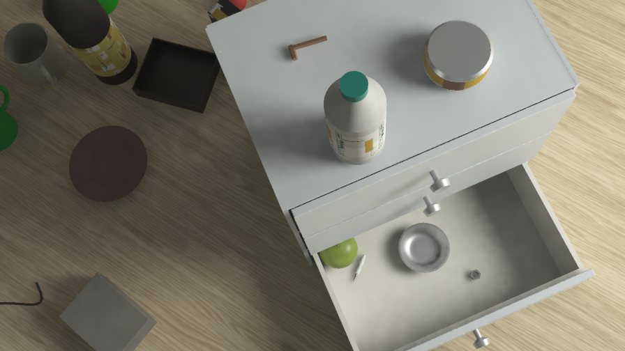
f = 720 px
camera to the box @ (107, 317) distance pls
1.22 m.

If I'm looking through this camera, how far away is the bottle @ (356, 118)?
0.77 m.

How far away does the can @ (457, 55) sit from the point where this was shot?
0.89 m.

